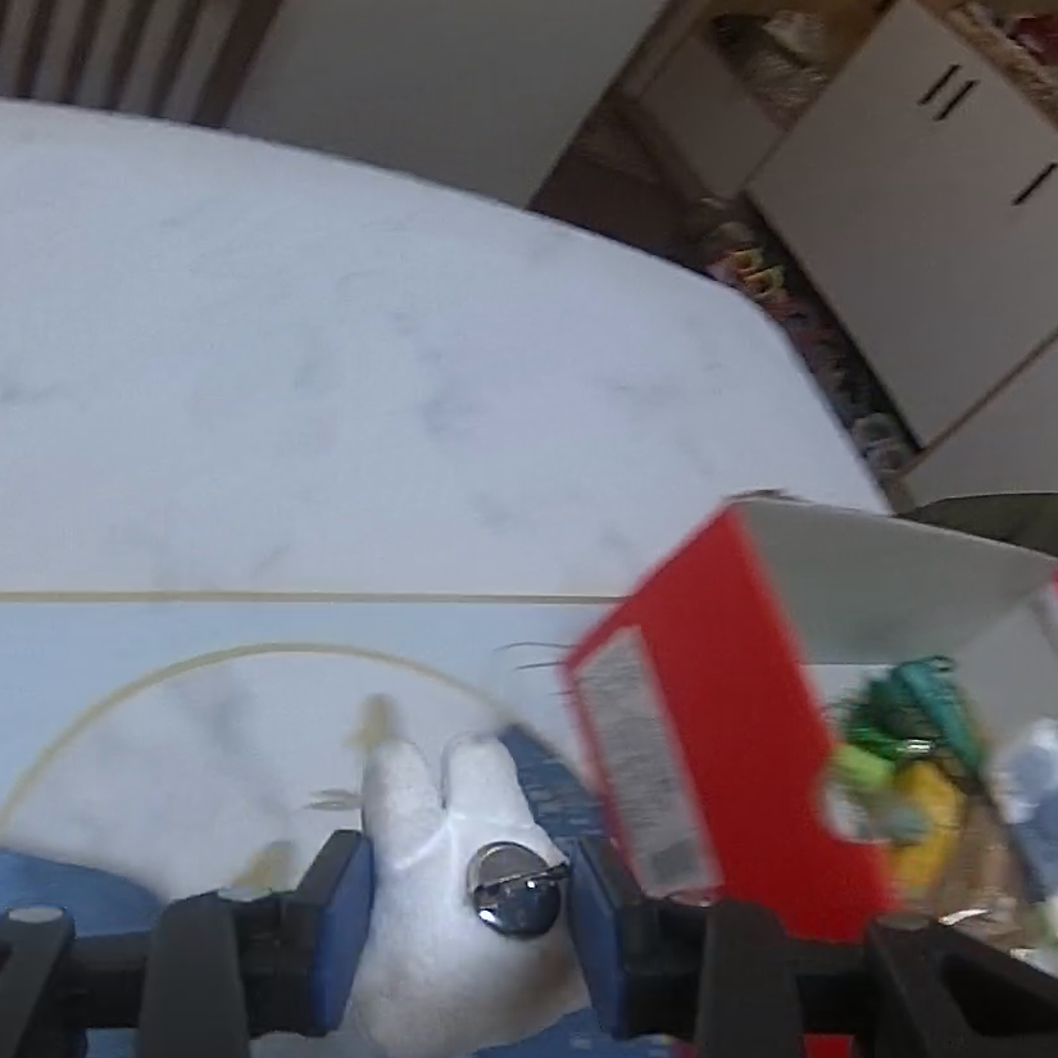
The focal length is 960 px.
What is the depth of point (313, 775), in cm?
30.4
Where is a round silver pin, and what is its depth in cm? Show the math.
Location: (514, 894)
Opposite edges: (508, 936), (520, 843)
Apparent size = sqrt((520 - 508)**2 + (936 - 843)**2) = 94 px
Physical size ~ 1.5 cm
Depth = focal length * physical size / apparent size = 960 * 1.5 / 94 = 15.3 cm
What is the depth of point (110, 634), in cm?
29.5
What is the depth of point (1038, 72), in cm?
175.3
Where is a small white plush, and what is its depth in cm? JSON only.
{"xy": [444, 988], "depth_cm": 14.4}
